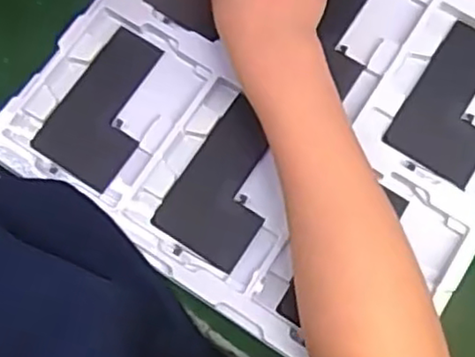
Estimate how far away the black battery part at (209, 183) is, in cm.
45.8
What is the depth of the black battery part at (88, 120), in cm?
47.8
